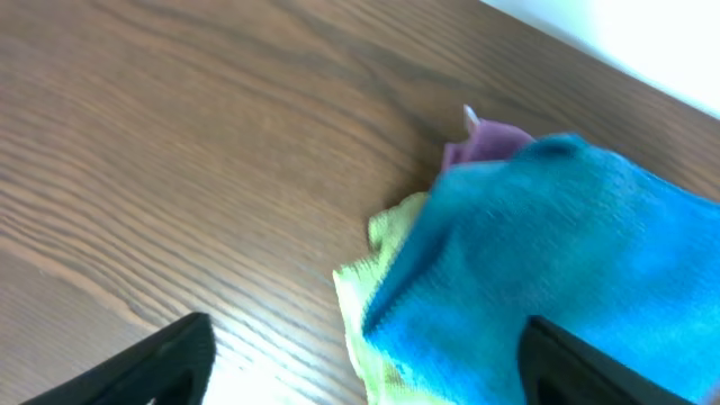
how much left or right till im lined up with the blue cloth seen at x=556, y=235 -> Right: 85 millimetres.
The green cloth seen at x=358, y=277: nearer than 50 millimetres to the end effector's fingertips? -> No.
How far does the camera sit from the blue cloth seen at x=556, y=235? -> 158 millimetres.
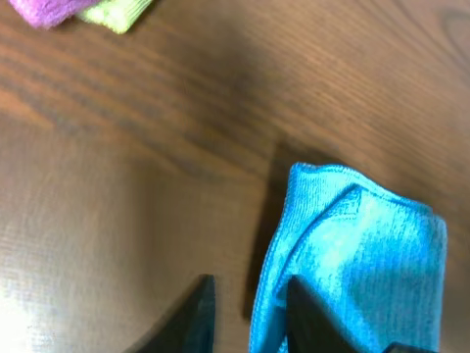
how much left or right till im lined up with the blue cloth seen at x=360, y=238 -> Right: 82 millimetres.
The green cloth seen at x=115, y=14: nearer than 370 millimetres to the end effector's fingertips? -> Yes.
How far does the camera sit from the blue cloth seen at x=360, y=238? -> 227 millimetres.
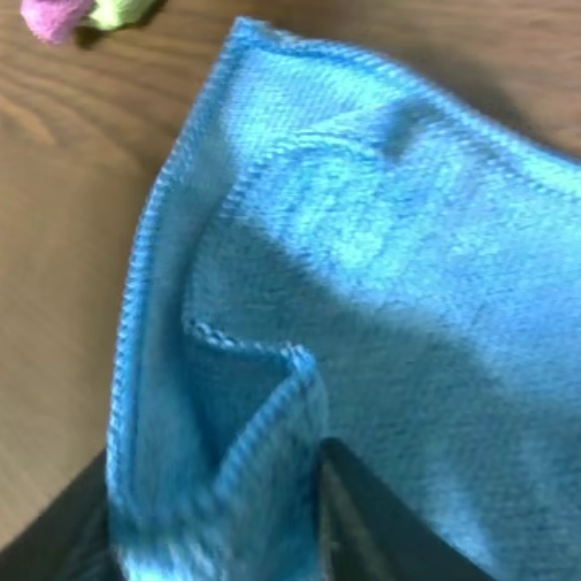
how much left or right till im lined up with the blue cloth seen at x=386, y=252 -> Right: 49 millimetres.
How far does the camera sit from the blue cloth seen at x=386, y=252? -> 151 millimetres.
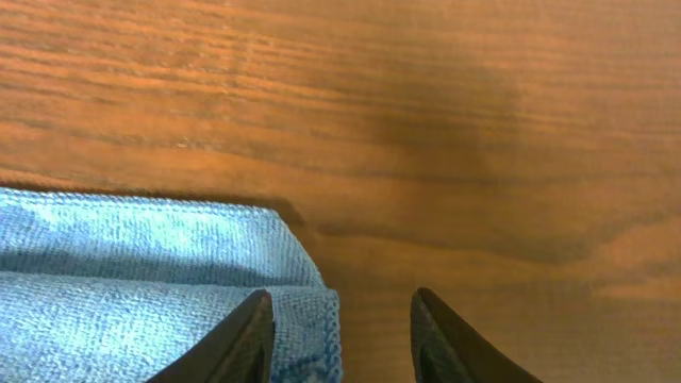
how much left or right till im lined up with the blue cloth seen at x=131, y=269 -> Left: 76 millimetres.
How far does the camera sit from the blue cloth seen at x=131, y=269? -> 126 millimetres.
